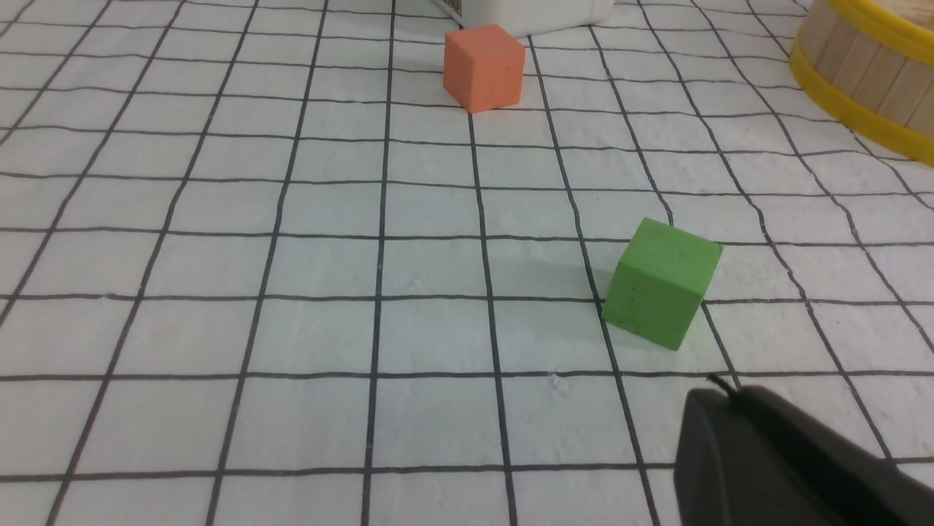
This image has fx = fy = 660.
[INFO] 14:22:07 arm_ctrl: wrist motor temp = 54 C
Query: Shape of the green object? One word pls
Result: Cube
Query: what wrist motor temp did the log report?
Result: 54 C
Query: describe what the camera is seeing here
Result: A white surface with a dark grid has a green cube and an orange-red cube on it, with a white object at the top, part of a round tan and yellow object at the top right, and a dark gripper part at the bottom right.
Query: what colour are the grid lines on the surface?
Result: The grid lines are black.
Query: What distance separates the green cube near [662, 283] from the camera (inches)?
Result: 10.9 inches
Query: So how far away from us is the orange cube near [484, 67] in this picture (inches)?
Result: 16.1 inches
